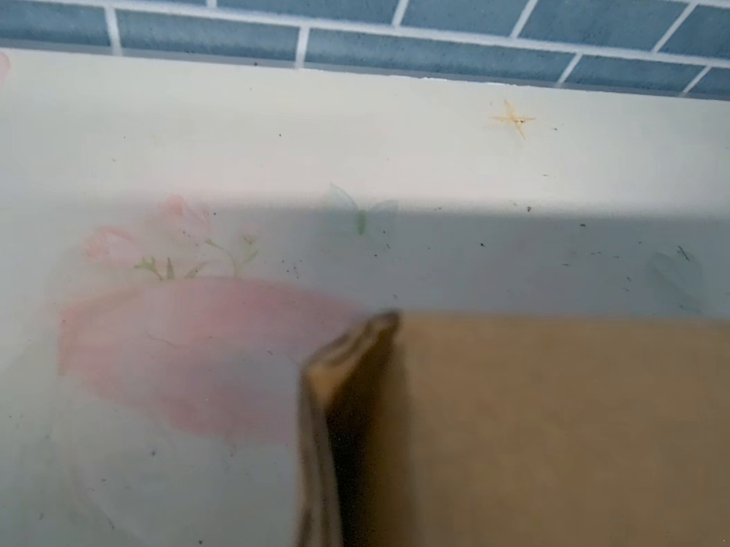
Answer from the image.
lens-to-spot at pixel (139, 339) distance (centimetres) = 19.3
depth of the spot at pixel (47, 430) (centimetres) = 16.2
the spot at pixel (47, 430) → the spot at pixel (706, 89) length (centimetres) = 56.2
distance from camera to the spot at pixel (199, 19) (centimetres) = 32.0
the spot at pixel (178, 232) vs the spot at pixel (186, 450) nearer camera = spot at pixel (186, 450)
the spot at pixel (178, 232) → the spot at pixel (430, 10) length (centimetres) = 23.6
